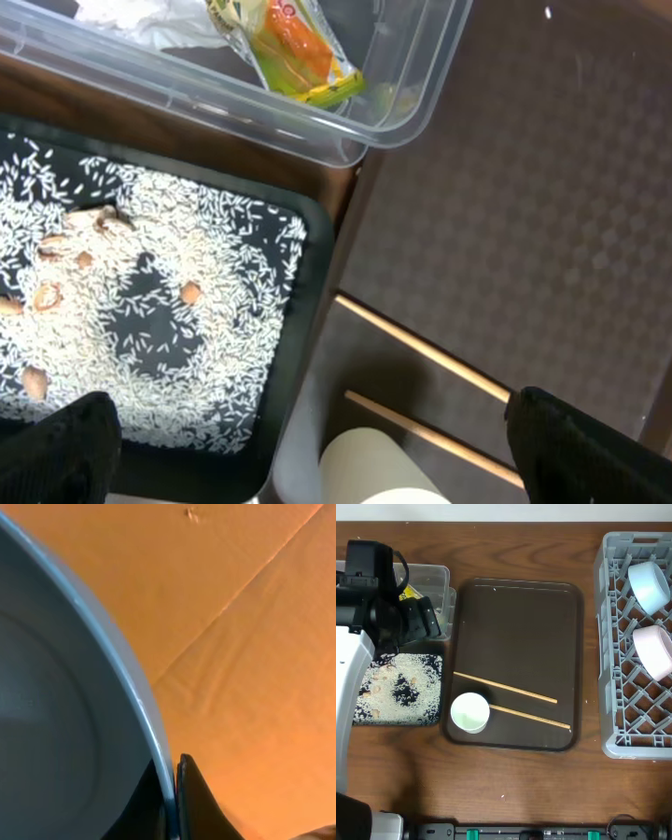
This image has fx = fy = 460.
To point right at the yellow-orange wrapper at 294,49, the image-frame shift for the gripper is up.
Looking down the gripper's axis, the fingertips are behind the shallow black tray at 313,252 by 19.1 cm.
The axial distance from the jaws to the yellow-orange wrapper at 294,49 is 21.4 cm.
